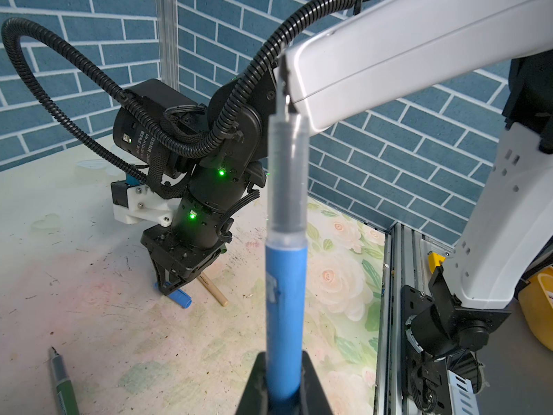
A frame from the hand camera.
**Question:** Report the point-to-point distance between pixel (339, 297) and pixel (193, 18).
A: 17.6 cm
B: 66.0 cm
C: 34.1 cm
D: 9.1 cm
**Answer:** B

**Question:** Which is the closer of the two, pixel (265, 389) or pixel (551, 373)?
A: pixel (265, 389)
B: pixel (551, 373)
**Answer:** A

**Question:** Work out which of pixel (339, 297) and pixel (193, 18) is closer to the camera.
A: pixel (193, 18)
B: pixel (339, 297)
**Answer:** B

**Question:** Judging by depth only, is pixel (477, 333) nearer to the viewer than pixel (215, 133)?
A: No
B: Yes
**Answer:** A

**Question:** How far apart, point to point, are pixel (265, 389) and pixel (551, 373)?
A: 20.0 cm
B: 11.1 cm
C: 64.9 cm
D: 36.1 cm
**Answer:** C

**Question:** If I drew a straight line from pixel (183, 295) to pixel (477, 333), how long would it be?
A: 78.5 cm
B: 19.9 cm
C: 156.0 cm
D: 39.5 cm
**Answer:** D

**Question:** Where along the depth axis is pixel (183, 295), counting from the camera?
A: 33.0 cm
B: 61.0 cm
**Answer:** A

